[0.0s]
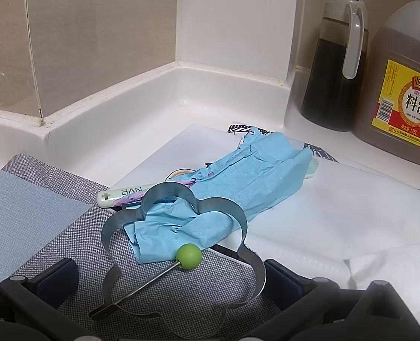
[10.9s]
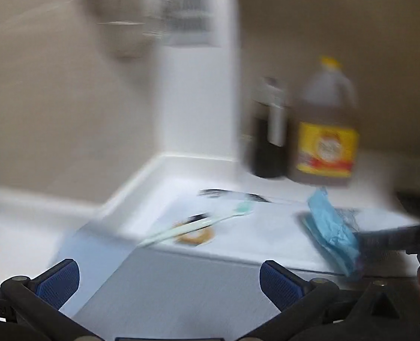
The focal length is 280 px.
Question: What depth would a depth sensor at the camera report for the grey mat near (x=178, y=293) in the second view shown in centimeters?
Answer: From where the picture was taken, the grey mat near (x=178, y=293) in the second view shown is about 27.8 cm away.

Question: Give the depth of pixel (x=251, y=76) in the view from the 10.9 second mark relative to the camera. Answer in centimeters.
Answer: The distance between the camera and pixel (x=251, y=76) in the view from the 10.9 second mark comes out to 60.7 cm.

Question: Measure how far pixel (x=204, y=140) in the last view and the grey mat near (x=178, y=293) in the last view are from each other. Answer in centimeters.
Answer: Between pixel (x=204, y=140) in the last view and the grey mat near (x=178, y=293) in the last view, the distance is 31.7 cm.

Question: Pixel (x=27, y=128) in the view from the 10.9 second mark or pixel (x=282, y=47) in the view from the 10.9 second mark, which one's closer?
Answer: Of pixel (x=282, y=47) in the view from the 10.9 second mark and pixel (x=27, y=128) in the view from the 10.9 second mark, the one in front from the camera's view is pixel (x=27, y=128) in the view from the 10.9 second mark.

